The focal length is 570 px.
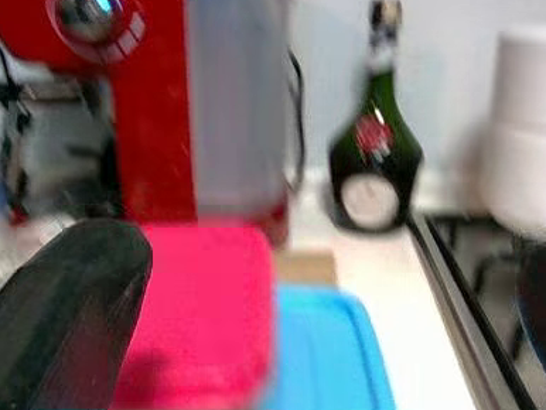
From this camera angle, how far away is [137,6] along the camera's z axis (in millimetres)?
418

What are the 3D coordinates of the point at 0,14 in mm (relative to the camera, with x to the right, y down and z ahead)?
(-208, -145, 441)

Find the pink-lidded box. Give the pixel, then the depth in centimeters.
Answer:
(197, 318), 17.3 centimeters

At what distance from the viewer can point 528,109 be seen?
1.461 feet

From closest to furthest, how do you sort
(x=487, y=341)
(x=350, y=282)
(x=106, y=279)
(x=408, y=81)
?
(x=106, y=279) < (x=487, y=341) < (x=350, y=282) < (x=408, y=81)

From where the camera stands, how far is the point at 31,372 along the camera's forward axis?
0.203ft

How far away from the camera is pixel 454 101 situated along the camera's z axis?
0.613m

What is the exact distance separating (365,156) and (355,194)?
3.9 centimetres

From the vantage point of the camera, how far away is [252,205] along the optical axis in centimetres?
48.2

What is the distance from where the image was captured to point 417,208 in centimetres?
61.0

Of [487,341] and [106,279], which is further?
[487,341]

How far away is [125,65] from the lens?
0.436m

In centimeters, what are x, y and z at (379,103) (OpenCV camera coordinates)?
(10.2, -9.6, 53.8)

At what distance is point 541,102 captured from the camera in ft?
1.426

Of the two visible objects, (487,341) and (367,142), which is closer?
(487,341)

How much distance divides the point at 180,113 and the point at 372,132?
0.189 metres

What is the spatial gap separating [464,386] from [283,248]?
0.743ft

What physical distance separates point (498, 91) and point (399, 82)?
0.487ft
